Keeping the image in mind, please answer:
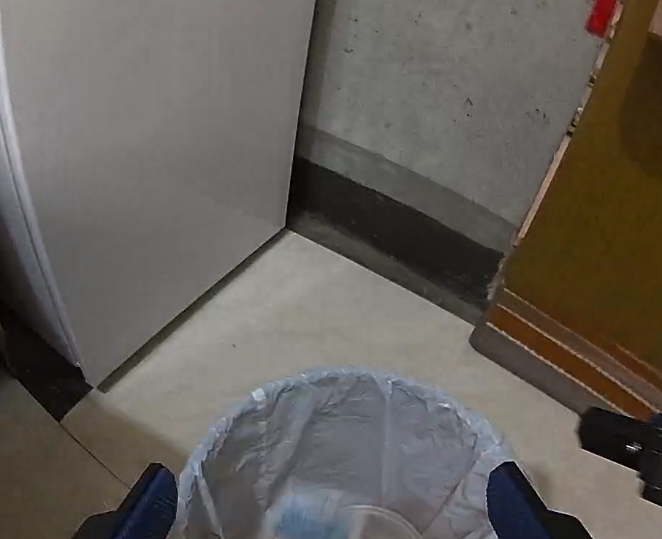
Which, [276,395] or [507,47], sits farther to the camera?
[507,47]

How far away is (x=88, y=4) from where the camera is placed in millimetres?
319

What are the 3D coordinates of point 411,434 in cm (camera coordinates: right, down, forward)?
(7.0, 14.0, 36.5)

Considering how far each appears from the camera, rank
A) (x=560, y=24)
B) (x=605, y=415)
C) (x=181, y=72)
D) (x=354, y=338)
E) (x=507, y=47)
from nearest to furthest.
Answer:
(x=605, y=415)
(x=181, y=72)
(x=560, y=24)
(x=507, y=47)
(x=354, y=338)

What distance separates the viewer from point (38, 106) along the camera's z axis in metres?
0.33

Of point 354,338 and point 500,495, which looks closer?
point 500,495

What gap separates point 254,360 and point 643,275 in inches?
25.51

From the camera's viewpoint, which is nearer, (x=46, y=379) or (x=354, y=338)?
(x=46, y=379)

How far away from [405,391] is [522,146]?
0.51 m

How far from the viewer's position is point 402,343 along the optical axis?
754 mm

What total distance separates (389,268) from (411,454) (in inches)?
21.84

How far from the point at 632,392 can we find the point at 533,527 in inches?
33.52

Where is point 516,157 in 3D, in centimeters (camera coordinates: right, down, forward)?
(30.6, -19.6, 69.4)

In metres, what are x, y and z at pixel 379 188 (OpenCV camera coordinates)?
(0.093, -0.159, 0.864)

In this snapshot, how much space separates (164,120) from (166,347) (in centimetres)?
35.4

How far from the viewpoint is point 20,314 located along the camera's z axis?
57.4cm

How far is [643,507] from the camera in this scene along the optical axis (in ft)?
1.84

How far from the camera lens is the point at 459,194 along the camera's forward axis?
2.571 feet

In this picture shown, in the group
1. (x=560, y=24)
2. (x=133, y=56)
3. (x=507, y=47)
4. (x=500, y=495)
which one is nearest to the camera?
(x=500, y=495)

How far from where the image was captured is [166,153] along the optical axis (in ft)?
1.71

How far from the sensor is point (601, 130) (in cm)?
54.3

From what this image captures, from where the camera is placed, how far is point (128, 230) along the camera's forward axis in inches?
20.40

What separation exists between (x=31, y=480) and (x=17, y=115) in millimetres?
463
